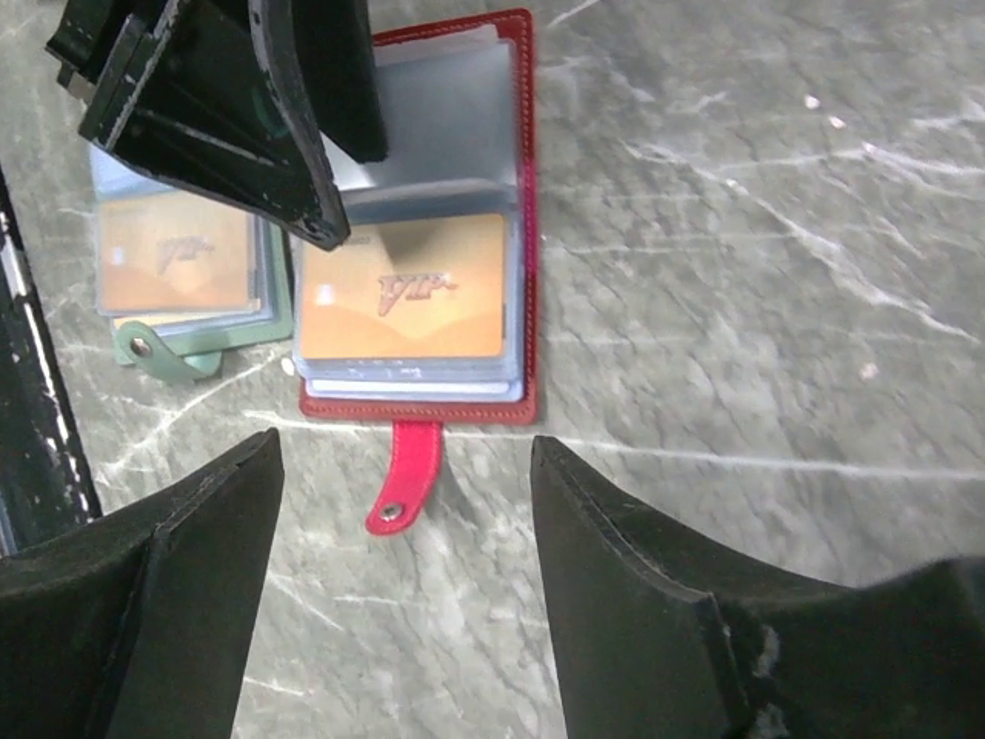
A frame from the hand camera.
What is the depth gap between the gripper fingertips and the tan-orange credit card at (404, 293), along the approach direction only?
109 millimeters
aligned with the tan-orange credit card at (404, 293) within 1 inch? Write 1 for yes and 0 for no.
0
